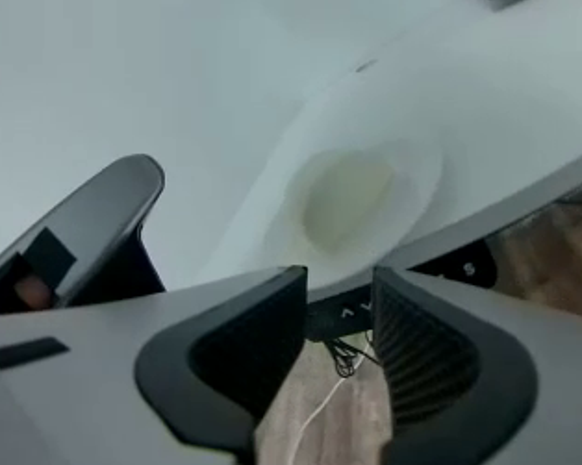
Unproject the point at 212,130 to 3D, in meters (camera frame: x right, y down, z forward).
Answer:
(-0.257, -0.307, 0.845)

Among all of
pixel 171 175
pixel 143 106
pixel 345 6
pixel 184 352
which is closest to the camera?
pixel 184 352

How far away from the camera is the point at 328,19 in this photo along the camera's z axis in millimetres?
521

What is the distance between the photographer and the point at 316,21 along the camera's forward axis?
533 millimetres

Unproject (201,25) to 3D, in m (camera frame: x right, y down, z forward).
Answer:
(-0.270, -0.535, 0.614)

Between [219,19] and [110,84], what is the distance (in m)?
0.52

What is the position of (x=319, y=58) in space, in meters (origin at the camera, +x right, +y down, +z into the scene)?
(0.062, -0.424, 0.597)

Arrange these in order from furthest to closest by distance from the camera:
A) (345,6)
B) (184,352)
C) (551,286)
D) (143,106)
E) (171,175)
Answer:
1. (171,175)
2. (143,106)
3. (551,286)
4. (345,6)
5. (184,352)

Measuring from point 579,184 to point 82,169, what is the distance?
156.4 cm

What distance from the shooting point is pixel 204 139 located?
87.7 cm

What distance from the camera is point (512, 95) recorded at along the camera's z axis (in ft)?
0.48

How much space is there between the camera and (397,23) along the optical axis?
1.583ft

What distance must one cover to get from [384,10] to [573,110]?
0.57 meters

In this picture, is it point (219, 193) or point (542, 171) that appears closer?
point (542, 171)

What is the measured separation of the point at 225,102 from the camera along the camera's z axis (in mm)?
761

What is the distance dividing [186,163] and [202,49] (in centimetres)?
42.0

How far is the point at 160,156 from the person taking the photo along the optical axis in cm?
98.7

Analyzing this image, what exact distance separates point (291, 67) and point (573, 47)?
63.8 centimetres

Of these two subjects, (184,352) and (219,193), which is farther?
(219,193)

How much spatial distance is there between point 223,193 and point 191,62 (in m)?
0.47

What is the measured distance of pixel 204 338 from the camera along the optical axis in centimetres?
7.3

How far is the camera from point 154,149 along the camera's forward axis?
0.97m

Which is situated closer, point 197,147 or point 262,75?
point 262,75
